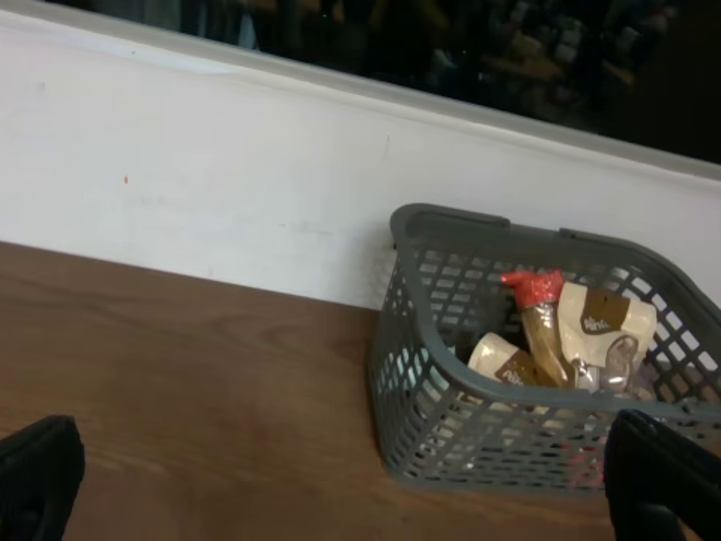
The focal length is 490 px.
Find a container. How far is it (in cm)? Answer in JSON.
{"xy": [478, 433], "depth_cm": 51.7}
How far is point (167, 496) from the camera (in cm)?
56.5
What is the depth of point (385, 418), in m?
0.629
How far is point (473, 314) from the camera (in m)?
0.762
